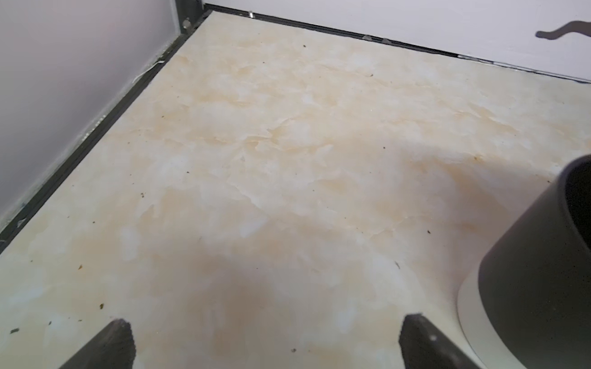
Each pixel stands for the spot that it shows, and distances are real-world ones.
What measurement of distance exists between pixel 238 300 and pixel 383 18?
1.255ft

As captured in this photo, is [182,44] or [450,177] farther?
[182,44]

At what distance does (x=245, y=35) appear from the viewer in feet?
1.231

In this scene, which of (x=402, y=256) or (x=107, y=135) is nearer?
(x=402, y=256)

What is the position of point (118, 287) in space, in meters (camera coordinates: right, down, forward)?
(-0.114, 0.061, 0.188)

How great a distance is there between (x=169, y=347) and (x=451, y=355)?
151 millimetres

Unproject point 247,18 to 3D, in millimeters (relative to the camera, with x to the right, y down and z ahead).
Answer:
(-67, -212, 397)

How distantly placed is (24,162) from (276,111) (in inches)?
9.24

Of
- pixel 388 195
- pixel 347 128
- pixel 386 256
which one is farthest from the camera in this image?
pixel 347 128

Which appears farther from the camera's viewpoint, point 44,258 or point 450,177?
point 450,177

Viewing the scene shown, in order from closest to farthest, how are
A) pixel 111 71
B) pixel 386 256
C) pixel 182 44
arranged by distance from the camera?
pixel 386 256
pixel 111 71
pixel 182 44

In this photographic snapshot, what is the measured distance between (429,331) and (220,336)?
0.127 meters

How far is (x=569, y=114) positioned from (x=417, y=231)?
24.2 cm

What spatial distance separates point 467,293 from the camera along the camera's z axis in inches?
7.99

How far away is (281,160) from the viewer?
0.263 m

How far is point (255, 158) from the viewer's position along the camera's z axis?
26.1 cm

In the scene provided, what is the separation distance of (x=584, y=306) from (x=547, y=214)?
34 millimetres

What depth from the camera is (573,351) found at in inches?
5.71

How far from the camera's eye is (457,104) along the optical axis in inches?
13.11

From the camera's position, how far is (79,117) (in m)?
0.293

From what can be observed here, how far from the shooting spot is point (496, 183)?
27.5cm

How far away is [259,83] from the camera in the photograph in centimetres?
32.2

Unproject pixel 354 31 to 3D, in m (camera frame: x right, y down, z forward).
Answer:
(0.081, -0.203, 0.426)
